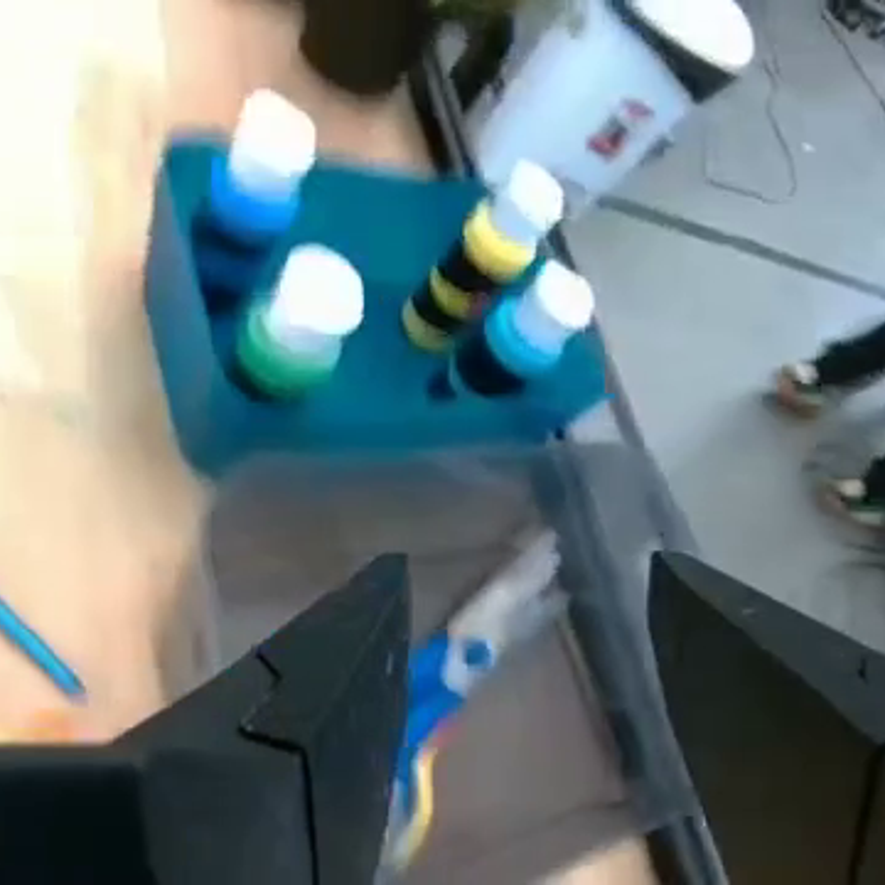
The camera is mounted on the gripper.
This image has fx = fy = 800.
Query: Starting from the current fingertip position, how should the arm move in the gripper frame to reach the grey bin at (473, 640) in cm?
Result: left: 0 centimeters, down: 13 centimeters and forward: 18 centimeters
